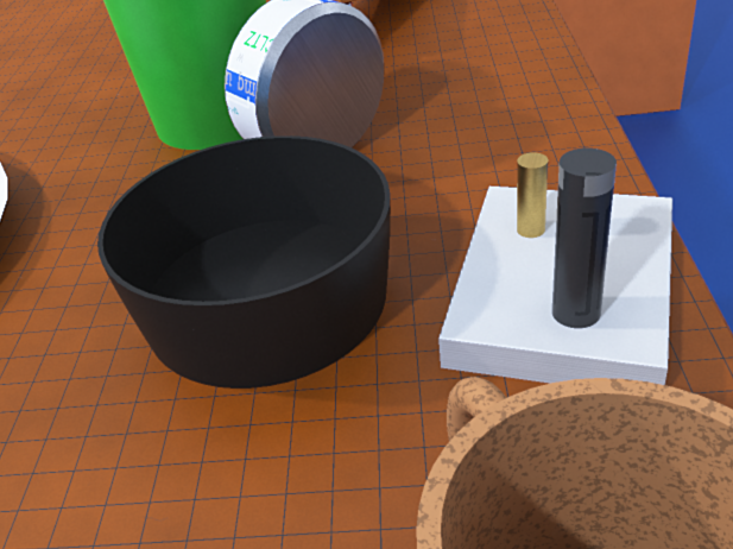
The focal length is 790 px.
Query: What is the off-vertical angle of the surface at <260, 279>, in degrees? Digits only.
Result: 90
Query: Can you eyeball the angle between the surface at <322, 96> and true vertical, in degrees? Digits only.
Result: 0
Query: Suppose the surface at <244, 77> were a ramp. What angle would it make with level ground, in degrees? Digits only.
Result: 64
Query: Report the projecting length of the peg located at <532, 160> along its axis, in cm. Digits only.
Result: 3.4
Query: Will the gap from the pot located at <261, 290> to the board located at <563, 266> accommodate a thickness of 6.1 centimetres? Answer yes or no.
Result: no
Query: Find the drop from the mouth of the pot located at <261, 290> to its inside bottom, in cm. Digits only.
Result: 4.2
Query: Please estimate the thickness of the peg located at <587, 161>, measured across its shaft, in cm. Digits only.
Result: 1.7
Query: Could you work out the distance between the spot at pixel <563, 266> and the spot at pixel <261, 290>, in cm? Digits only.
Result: 13.1
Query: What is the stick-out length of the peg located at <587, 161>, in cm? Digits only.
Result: 6.4
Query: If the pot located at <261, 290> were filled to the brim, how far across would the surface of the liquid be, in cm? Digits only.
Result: 11.3
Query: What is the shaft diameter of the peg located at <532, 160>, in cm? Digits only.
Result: 1.2
